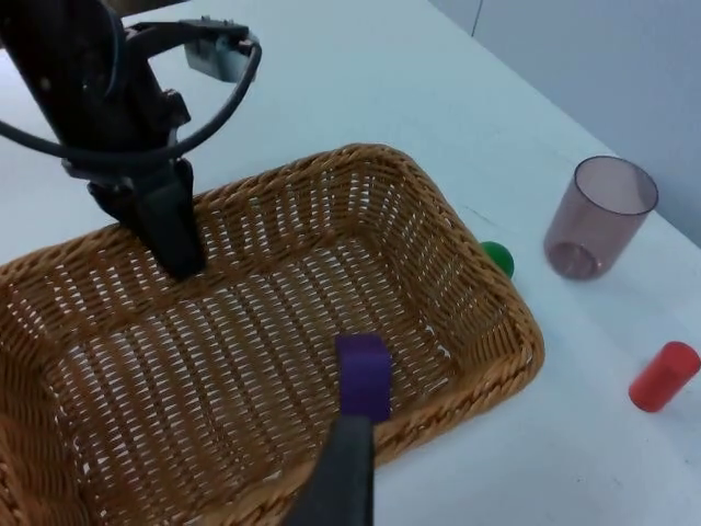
Can u tell how long the cup near (x=601, y=215) is
Use cm. Digits only.
11.3
Which is closer to where the photo was taken from, the cup near (x=601, y=215) or the basket near (x=482, y=318)?
basket
